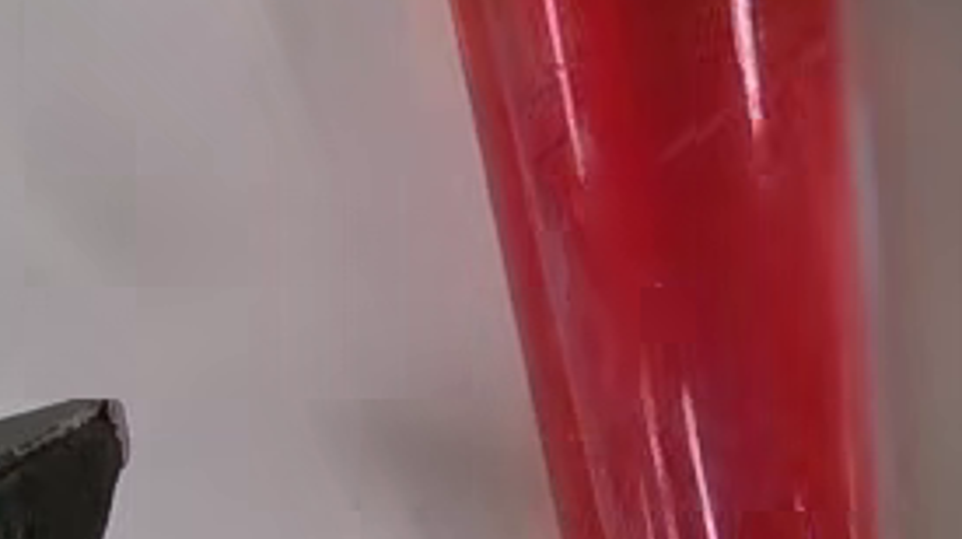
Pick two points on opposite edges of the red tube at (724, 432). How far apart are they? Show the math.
True size ~ 2.6 cm
Edge pixels: (550, 461), (871, 409)
Size in the image = sqrt((871 - 550)**2 + (461 - 409)**2) = 325 px
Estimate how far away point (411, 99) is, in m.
0.114
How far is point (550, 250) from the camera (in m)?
0.100
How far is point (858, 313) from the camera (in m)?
0.108
